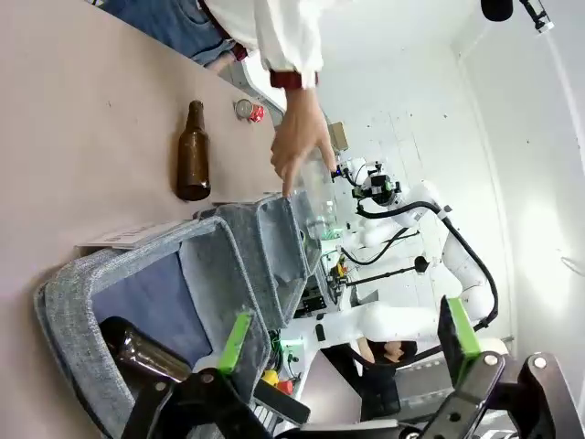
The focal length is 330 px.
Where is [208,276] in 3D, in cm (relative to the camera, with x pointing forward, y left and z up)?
(48.9, 12.8, -7.9)

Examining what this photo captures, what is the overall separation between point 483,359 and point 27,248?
0.334 m

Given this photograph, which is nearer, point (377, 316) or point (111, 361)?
point (111, 361)

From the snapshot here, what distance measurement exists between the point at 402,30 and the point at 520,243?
249.4 centimetres

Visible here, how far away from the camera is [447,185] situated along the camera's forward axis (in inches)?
132.44

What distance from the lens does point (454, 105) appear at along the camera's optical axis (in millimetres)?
3180

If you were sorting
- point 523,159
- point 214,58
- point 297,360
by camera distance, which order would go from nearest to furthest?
point 214,58
point 297,360
point 523,159

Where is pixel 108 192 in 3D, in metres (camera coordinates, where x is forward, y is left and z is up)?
(0.354, 0.221, 0.038)

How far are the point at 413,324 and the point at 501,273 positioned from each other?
3.223 m

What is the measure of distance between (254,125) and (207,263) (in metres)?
0.617

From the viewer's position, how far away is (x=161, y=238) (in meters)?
0.312

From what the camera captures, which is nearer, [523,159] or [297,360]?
[297,360]

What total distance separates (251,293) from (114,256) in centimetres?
24.7

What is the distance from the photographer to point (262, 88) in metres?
1.215

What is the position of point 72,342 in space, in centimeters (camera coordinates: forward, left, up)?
(20.1, 16.7, -9.0)

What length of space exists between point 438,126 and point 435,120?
0.076 meters

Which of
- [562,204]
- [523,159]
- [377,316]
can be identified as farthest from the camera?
[523,159]

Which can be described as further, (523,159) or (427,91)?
(427,91)

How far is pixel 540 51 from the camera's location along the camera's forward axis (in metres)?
1.619

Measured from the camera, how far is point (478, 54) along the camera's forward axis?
8.432 ft

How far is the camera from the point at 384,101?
11.084ft

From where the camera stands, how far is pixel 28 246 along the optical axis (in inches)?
9.12

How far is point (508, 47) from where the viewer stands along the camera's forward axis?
6.606 ft
